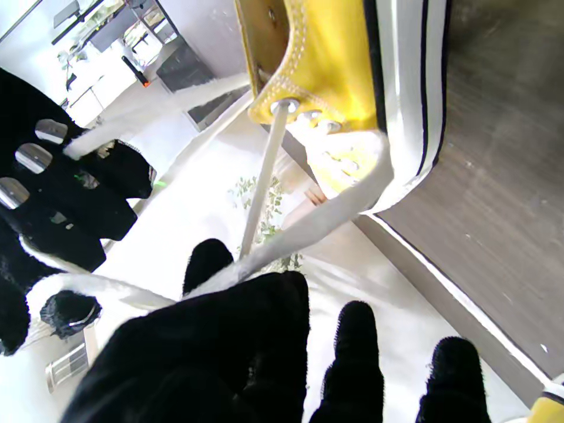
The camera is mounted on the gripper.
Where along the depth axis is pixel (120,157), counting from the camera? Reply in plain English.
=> I'd estimate 151mm.
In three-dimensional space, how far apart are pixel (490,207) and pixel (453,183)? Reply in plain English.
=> ~23mm
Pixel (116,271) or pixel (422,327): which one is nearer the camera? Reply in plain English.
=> Pretty sure it's pixel (422,327).
